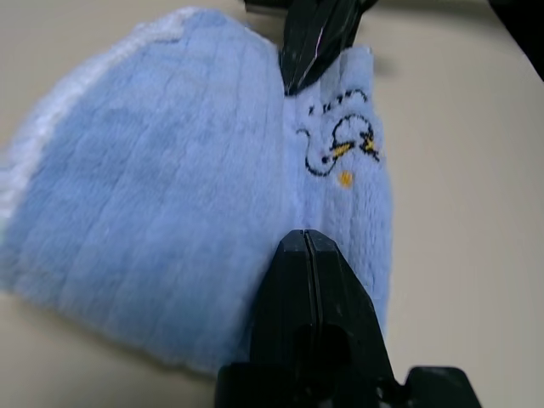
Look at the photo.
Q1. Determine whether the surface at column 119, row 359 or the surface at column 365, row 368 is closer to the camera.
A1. surface at column 365, row 368

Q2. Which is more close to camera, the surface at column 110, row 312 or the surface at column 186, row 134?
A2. surface at column 110, row 312

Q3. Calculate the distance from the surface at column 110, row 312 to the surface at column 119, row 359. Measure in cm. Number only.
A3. 2.5

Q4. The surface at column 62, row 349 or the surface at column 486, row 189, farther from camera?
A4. surface at column 486, row 189

